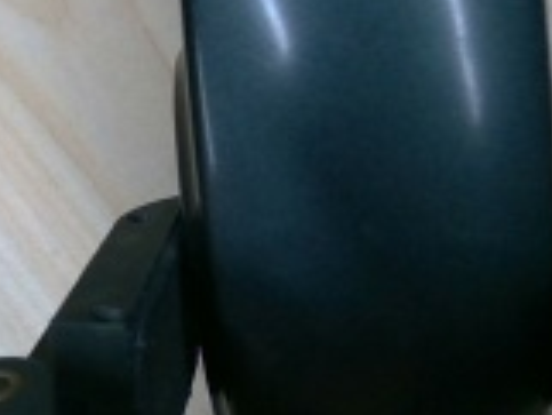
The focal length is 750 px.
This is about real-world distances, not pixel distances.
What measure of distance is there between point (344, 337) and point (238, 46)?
0.034m

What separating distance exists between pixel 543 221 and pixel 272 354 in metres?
0.034

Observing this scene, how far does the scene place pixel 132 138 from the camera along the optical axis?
15.0cm

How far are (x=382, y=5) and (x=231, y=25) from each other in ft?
0.054

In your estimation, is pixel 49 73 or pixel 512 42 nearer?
pixel 512 42

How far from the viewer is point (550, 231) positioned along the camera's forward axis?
8.3cm

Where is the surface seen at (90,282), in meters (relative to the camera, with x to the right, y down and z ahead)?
(-0.019, 0.008, 0.078)

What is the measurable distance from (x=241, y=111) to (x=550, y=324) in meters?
0.042

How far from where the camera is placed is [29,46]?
0.507 feet

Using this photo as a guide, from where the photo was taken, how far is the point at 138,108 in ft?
0.495

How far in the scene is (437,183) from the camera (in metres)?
0.080

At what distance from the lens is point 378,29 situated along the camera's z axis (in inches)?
3.15

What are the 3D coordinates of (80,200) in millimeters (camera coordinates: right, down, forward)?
(-38, -1, 147)

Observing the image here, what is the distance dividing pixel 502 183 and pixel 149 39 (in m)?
0.095

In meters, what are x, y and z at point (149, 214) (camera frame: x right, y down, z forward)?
(-0.016, 0.001, 0.097)

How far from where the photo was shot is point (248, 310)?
8.3 centimetres

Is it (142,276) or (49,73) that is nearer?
(142,276)

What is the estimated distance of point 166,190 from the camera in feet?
0.482

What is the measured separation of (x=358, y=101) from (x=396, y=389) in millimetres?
32

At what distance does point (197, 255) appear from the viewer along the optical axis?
87mm

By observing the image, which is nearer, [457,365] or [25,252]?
[457,365]
